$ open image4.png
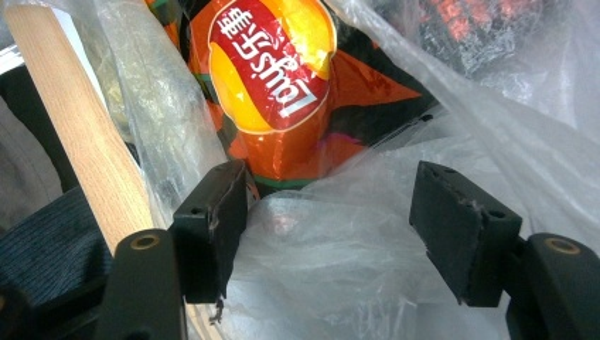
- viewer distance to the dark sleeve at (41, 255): 202 mm
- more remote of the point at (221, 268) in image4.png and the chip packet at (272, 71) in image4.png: the chip packet at (272, 71) in image4.png
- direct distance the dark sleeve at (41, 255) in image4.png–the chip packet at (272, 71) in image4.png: 204 mm
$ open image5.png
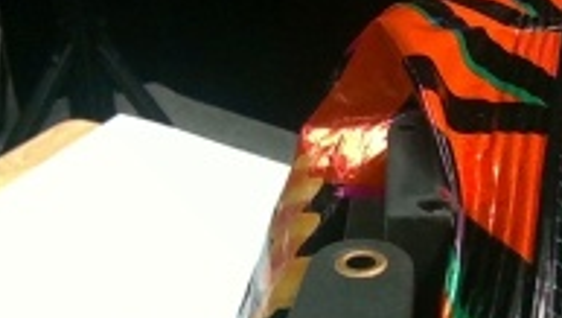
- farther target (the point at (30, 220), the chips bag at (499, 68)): the point at (30, 220)
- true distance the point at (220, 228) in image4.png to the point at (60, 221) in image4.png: 195 mm
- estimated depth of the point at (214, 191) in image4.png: 82 mm
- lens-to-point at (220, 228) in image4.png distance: 77 mm
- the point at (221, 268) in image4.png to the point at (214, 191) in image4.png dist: 20 mm
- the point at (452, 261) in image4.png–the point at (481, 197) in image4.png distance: 18 mm
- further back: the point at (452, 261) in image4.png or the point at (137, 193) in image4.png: the point at (137, 193) in image4.png
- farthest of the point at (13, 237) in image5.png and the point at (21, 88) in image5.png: the point at (21, 88) in image5.png
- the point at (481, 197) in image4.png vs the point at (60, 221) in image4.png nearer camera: the point at (481, 197) in image4.png
